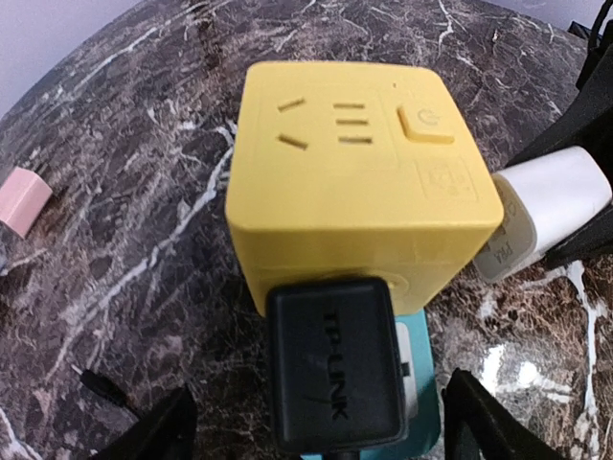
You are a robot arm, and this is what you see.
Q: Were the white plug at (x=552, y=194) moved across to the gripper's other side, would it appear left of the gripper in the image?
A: yes
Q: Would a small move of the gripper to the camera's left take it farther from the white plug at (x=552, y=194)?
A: yes
